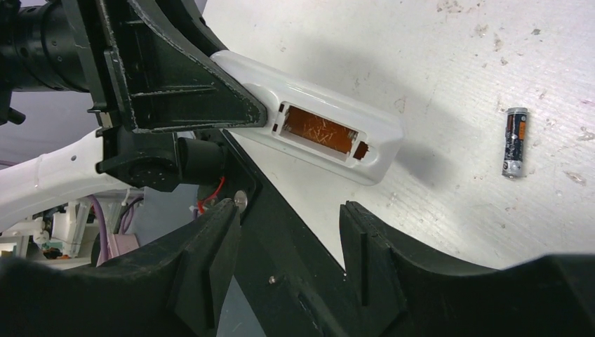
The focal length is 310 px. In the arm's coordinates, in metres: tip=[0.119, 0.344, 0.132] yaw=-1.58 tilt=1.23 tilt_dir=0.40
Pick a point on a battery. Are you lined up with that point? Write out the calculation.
Battery: pixel (517, 115)
Where the gripper would land if lowered vertically: (412, 210)
Offset right in the picture ≈ 0.074 m
Offset up in the picture ≈ 0.056 m
Picture right, in the arm's axes = (cos(yaw), sin(yaw)) = (cos(-1.58), sin(-1.58)) = (-0.009, -1.000)
Picture up, in the arm's axes = (-sin(yaw), cos(yaw)) = (1.000, -0.009)
Move = offset right × picture right + offset up × picture up = 0.074 × (-0.009, -1.000) + 0.056 × (1.000, -0.009) = (0.055, -0.075) m
New position = tip + move = (0.119, 0.344) + (0.055, -0.075) = (0.174, 0.269) m
Distance to move = √(0.055² + (-0.075)²) = 0.093 m
Lined up (within 0.02 m)? 0.093 ≥ 0.02, so no
